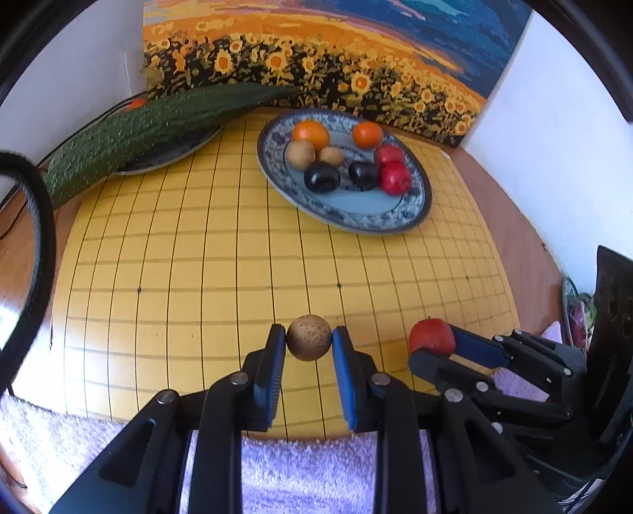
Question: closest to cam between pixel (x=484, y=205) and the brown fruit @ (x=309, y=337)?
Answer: brown fruit @ (x=309, y=337)

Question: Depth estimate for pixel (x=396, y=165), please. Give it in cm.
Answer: 19.8

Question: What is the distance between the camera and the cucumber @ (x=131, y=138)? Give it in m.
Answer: 0.135

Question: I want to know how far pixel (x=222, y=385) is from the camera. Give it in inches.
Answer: 2.9

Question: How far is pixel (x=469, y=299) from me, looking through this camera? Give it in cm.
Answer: 19.4

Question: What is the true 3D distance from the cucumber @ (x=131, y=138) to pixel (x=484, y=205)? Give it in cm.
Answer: 43.1

